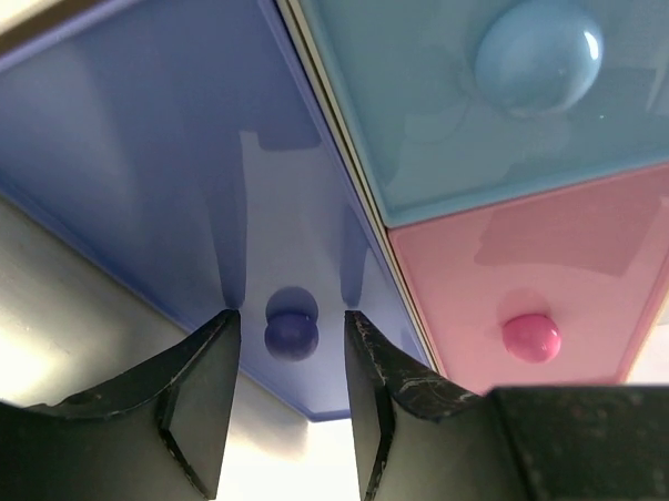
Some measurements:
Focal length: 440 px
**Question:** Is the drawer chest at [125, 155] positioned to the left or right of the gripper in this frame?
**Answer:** Going by the photo, left.

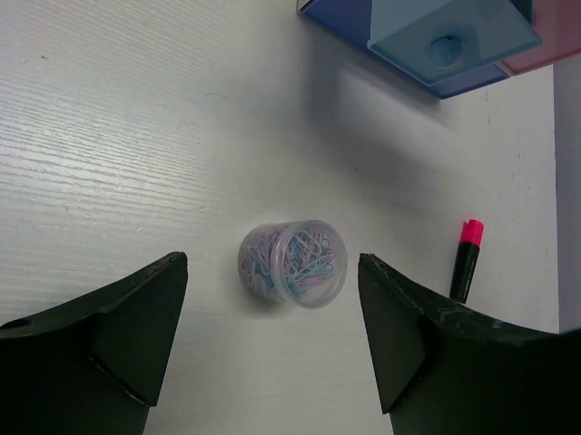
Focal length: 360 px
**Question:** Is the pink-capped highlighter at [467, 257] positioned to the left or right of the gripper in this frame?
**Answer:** Going by the photo, right.

